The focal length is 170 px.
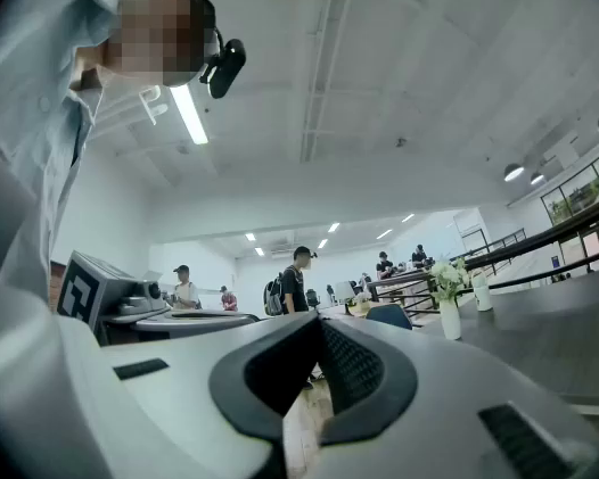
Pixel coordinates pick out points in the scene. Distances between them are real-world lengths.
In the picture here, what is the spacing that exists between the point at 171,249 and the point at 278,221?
258.9 cm

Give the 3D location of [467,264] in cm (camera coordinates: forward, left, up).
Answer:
(94.7, -125.1, -21.6)

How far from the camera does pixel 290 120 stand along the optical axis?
2.208m

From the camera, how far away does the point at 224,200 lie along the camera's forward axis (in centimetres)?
282.3

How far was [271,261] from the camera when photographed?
5661 millimetres

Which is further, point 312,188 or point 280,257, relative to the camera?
point 280,257

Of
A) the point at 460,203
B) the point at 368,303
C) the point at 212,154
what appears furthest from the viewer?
the point at 460,203

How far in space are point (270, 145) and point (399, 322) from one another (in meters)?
3.052

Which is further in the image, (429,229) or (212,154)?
(429,229)

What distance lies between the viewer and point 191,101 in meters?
1.248

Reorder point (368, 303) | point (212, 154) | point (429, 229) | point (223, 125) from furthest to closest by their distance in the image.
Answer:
point (429, 229), point (212, 154), point (223, 125), point (368, 303)

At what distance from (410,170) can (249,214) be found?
3555mm

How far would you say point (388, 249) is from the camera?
545.6cm

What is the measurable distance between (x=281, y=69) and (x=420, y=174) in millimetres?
3560

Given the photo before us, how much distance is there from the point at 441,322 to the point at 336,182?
2774mm

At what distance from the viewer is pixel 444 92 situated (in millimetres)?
1757

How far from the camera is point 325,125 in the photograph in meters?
2.541

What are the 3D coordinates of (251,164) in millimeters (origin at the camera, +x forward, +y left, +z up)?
(2992, 921, 1382)

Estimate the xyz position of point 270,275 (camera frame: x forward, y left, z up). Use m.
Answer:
(5.551, 0.946, -1.183)

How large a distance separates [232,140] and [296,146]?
1059 mm

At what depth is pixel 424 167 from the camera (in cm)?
329.0

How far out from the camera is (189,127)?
1519 millimetres

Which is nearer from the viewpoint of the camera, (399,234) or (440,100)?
(440,100)
